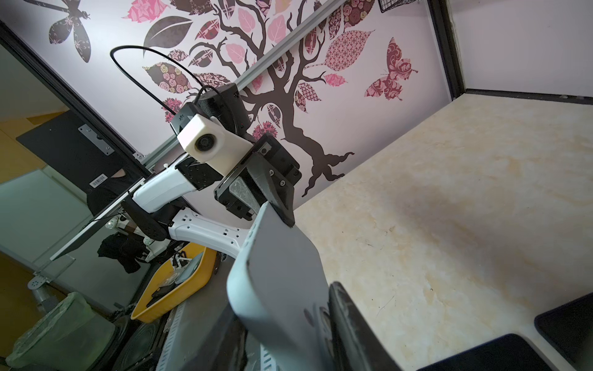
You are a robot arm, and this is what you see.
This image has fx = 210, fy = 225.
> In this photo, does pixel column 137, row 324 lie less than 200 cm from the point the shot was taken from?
Yes.
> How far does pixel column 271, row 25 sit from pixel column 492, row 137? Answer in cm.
Approx. 64.1 cm.
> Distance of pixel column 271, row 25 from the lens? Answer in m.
Approx. 0.604 m.
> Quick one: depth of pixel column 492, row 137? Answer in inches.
Approx. 19.7 in.
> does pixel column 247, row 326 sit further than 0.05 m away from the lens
Yes.
